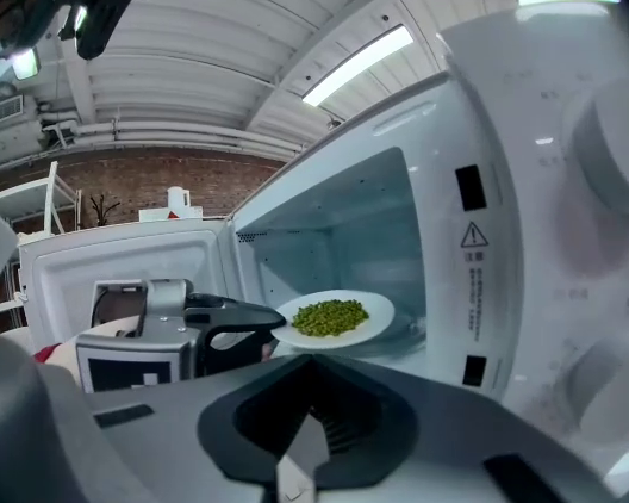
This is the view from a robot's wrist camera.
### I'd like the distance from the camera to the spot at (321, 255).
42.2 cm

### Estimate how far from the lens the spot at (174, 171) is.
165.4 cm

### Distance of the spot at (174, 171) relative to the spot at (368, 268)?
232.9 cm

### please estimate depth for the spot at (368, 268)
39.8 cm

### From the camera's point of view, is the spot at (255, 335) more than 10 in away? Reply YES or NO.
NO

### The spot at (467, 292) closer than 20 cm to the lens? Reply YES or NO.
YES

